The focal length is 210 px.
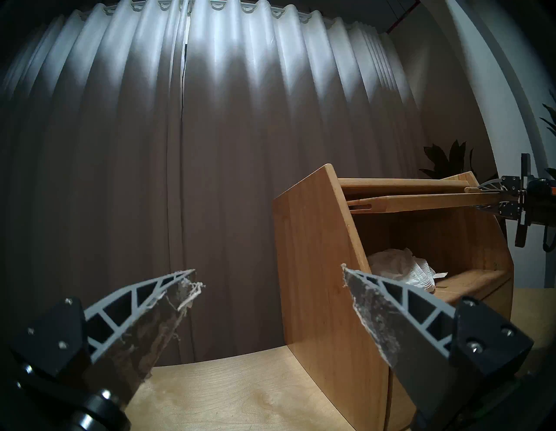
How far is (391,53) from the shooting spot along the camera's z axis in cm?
175.3

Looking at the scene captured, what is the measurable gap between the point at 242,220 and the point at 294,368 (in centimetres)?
77.1

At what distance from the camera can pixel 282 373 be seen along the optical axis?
40.8 cm

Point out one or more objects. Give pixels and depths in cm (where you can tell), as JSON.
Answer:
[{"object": "pants", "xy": [399, 268], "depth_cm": 37.7}, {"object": "door", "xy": [420, 199]}, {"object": "cabinet", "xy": [318, 264], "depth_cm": 34.1}]

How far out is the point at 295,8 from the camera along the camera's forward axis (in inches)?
57.90

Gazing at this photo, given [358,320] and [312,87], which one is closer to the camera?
[358,320]

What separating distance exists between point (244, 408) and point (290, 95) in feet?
5.09

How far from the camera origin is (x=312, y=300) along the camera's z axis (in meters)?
0.37

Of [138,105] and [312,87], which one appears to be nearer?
[138,105]

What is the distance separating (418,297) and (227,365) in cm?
52.0

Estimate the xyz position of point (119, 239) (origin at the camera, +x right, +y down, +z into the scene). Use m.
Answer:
(-0.718, 0.114, 0.899)

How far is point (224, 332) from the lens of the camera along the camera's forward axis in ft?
3.23

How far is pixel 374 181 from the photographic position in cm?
33.5

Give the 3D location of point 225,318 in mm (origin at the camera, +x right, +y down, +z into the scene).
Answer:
(-244, 506, 996)

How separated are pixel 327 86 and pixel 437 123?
98.8 centimetres

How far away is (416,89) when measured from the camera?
170.2cm

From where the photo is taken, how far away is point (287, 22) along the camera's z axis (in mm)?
1466

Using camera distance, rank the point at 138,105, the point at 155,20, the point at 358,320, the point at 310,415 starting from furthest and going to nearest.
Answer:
the point at 155,20, the point at 138,105, the point at 310,415, the point at 358,320
